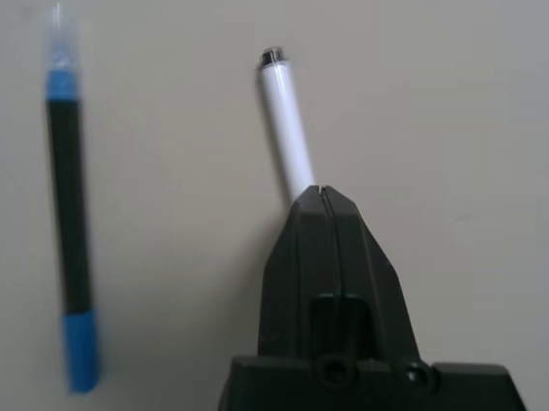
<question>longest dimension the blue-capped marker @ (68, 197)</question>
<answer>17.0cm</answer>
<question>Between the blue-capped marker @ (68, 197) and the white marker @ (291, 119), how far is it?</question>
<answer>10.4cm</answer>
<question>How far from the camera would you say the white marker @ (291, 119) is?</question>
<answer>14.4cm</answer>
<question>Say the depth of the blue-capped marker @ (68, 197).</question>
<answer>16.7cm</answer>
